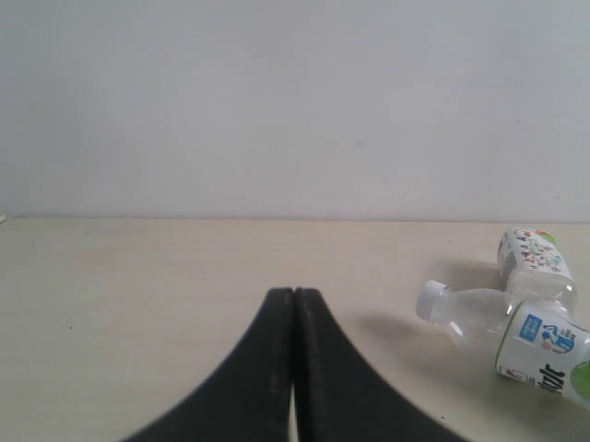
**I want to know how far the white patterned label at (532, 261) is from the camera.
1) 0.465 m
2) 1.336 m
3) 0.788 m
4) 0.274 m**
1

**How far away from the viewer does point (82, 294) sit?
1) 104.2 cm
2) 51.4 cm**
2

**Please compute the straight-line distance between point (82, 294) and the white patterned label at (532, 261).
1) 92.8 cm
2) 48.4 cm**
2

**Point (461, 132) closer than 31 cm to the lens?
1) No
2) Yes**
1

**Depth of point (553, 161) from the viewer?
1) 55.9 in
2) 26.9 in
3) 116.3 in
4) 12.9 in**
2

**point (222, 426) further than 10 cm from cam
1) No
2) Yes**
1

